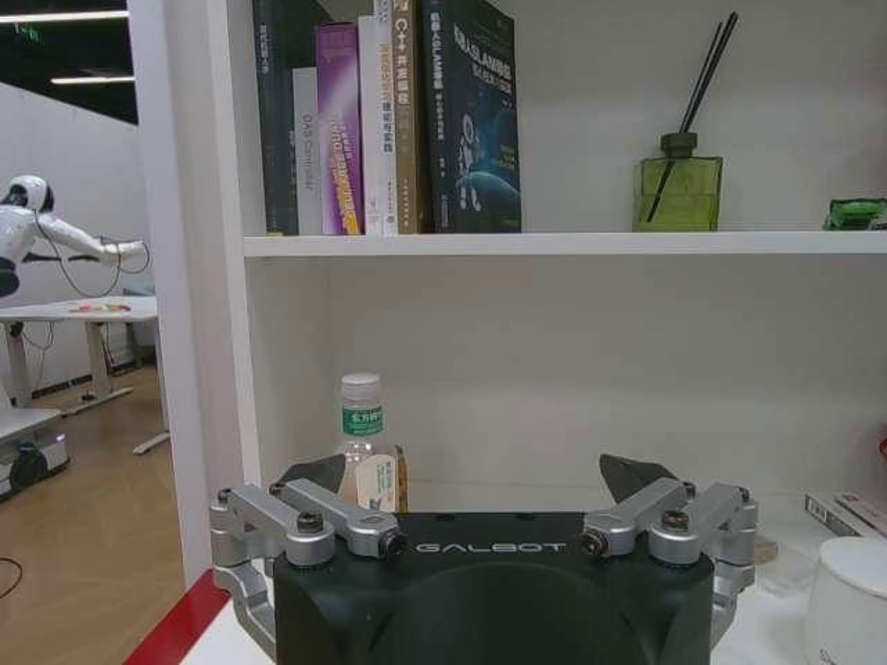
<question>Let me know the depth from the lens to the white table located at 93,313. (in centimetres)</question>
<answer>Relative to the camera, the white table located at 93,313 sits at a depth of 299.5 centimeters.</answer>
